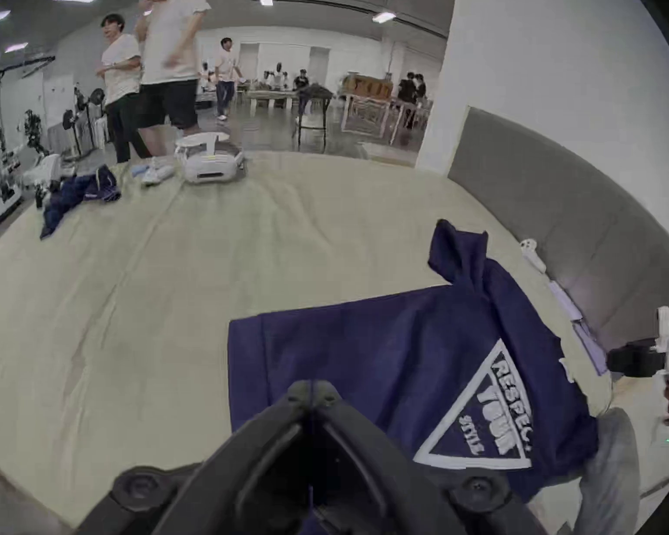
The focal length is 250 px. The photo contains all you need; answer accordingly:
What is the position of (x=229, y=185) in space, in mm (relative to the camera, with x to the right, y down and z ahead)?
(-288, -234, 625)

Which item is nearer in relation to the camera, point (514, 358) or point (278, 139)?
point (514, 358)

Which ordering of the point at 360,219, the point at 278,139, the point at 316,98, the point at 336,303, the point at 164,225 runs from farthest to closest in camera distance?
the point at 278,139
the point at 316,98
the point at 360,219
the point at 164,225
the point at 336,303

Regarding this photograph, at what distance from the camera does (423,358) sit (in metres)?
0.320

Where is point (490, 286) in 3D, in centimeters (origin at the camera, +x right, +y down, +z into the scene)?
(31.9, 3.4, 44.1)

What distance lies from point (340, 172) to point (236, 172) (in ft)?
1.163

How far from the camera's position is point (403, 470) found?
53 millimetres

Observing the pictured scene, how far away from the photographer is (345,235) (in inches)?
20.50

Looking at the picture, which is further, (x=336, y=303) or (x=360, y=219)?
(x=360, y=219)

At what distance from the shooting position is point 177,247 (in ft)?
1.335

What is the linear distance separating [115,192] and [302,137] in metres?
2.698

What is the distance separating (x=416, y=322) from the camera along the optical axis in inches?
14.30

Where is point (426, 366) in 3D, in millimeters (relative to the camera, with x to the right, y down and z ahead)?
(130, 135, 311)

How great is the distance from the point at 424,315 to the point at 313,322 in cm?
17.9

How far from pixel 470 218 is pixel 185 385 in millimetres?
877

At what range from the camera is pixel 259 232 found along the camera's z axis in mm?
478

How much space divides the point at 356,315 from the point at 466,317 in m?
0.203

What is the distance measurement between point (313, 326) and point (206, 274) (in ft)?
0.654

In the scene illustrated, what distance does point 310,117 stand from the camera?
104.11 inches

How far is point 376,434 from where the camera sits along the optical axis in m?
0.069

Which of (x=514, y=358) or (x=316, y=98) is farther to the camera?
(x=316, y=98)

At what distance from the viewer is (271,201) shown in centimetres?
58.3

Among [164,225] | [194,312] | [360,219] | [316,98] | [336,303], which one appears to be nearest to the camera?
[194,312]
